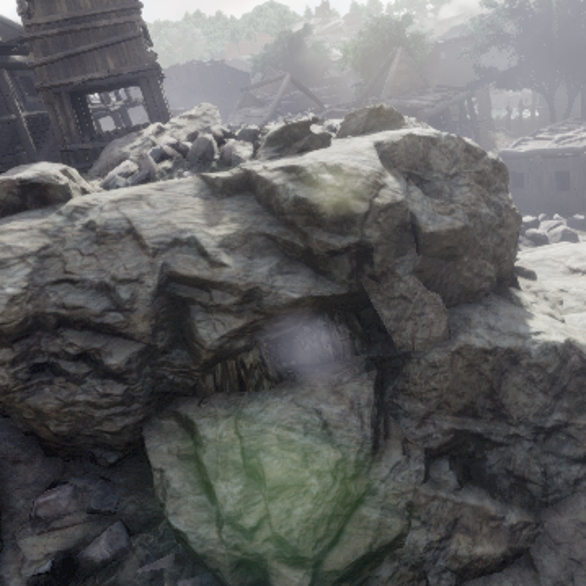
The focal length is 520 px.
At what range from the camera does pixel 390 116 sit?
11397 millimetres

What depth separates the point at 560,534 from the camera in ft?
26.0

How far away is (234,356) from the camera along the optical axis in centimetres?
904

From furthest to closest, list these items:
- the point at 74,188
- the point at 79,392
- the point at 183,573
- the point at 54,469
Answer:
the point at 74,188
the point at 54,469
the point at 79,392
the point at 183,573

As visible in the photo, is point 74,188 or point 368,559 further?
point 74,188

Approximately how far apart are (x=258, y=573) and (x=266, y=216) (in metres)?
5.61

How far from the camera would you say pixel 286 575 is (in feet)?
23.4

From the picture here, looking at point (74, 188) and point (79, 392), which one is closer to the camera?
point (79, 392)

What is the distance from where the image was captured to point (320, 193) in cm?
869

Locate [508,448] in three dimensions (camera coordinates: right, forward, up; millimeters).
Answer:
(3665, 8828, -2592)

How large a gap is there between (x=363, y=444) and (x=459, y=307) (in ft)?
11.6

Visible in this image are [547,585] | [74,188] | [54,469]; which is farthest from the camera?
[74,188]

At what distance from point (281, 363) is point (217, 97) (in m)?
71.8

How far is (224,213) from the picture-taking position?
951cm

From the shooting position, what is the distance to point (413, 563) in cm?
765

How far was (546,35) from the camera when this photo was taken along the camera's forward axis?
36.3m

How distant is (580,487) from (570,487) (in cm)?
16

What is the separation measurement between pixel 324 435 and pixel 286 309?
2109mm

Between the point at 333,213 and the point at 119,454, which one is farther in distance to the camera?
the point at 119,454

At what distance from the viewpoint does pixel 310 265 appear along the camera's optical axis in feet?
30.1

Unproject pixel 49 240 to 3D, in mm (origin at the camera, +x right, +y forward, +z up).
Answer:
(-4298, 9538, 967)

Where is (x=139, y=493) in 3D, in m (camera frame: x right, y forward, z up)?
(-2.59, 9.38, -3.39)

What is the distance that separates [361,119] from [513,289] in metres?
5.50
